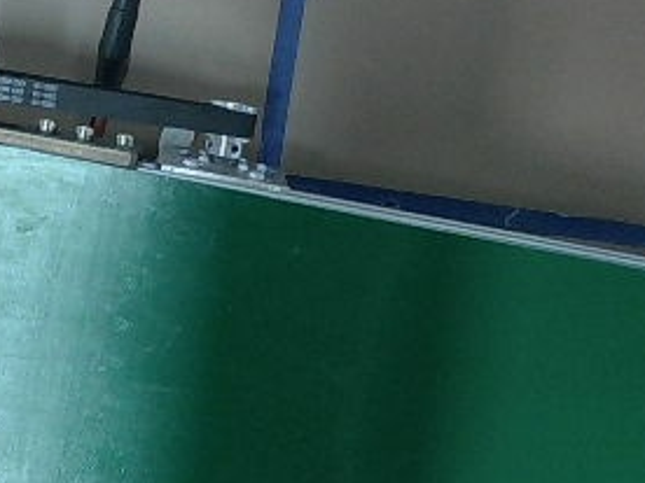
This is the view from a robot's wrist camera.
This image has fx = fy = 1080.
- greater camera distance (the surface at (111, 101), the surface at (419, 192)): surface at (419, 192)
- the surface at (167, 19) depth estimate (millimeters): 442
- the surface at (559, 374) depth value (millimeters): 414
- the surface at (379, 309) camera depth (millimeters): 403
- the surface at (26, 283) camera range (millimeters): 388
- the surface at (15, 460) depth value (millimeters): 398
